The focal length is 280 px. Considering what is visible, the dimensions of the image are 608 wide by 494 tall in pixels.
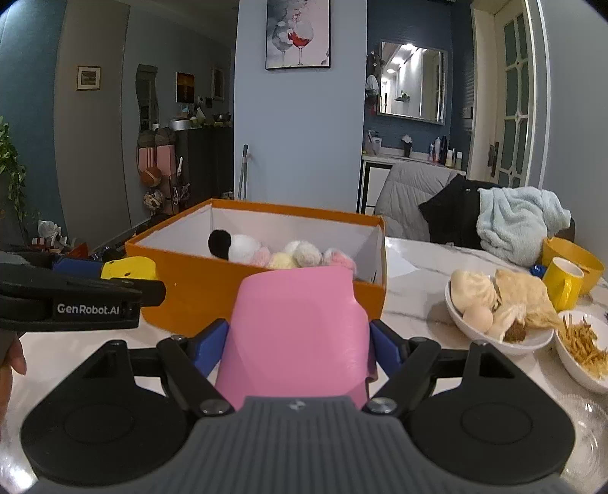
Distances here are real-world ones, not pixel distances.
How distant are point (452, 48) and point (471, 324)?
107.13 inches

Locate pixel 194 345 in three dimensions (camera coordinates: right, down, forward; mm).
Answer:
(-40, 31, 96)

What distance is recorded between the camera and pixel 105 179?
2.000m

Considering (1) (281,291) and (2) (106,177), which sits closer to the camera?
(1) (281,291)

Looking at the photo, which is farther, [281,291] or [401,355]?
[281,291]

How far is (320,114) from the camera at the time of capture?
1.730 meters

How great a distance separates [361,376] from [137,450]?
83 mm

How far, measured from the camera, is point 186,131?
2.683 metres

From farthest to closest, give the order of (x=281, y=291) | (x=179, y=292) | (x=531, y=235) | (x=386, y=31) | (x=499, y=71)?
(x=386, y=31)
(x=499, y=71)
(x=531, y=235)
(x=179, y=292)
(x=281, y=291)

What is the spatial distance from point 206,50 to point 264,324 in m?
4.123

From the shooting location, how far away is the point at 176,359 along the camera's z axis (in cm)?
7.6

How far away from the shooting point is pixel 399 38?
5.939 feet

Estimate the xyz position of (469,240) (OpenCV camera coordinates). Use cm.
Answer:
(47.5, -6.0, 71.4)

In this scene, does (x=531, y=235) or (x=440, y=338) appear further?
(x=531, y=235)

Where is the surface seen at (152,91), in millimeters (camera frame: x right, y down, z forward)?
(-1609, -1811, 2298)

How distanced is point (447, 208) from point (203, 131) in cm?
298.4

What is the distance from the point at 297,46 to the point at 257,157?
2.843ft

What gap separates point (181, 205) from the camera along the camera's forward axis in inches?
114.09

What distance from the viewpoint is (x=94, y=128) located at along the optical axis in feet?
5.671

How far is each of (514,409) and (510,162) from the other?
1.928 m

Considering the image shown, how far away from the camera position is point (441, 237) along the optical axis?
873 millimetres

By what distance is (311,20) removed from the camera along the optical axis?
55.68 inches

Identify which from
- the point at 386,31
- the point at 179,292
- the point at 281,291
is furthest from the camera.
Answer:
the point at 386,31
